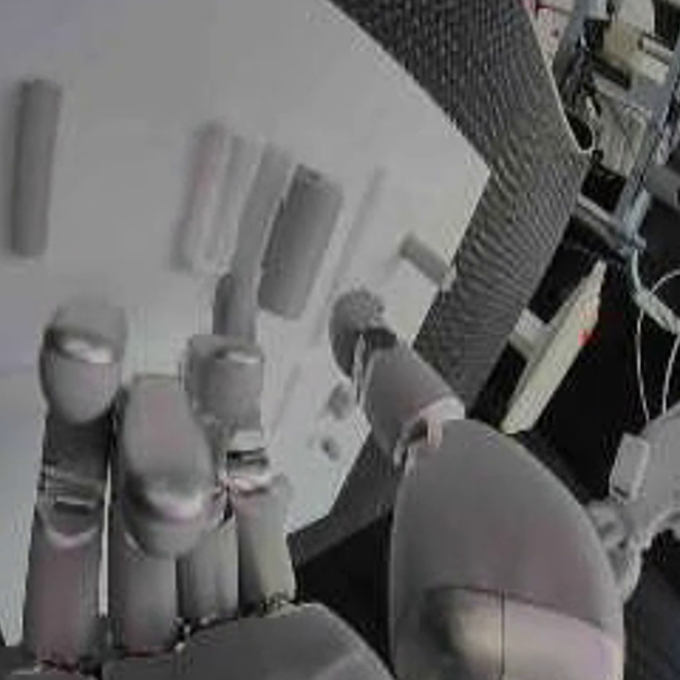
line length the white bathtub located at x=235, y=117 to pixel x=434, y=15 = No white bathtub in view
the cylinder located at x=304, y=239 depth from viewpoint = 18.2 centimetres
